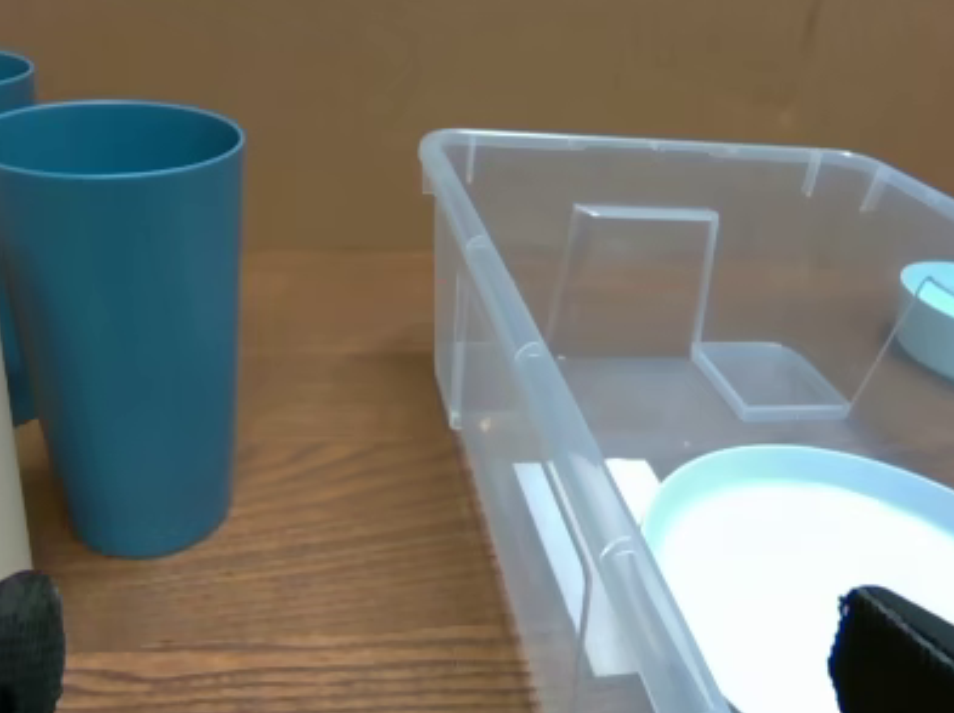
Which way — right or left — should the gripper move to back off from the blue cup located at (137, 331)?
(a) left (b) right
b
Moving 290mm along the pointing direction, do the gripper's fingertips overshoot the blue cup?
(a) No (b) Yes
b
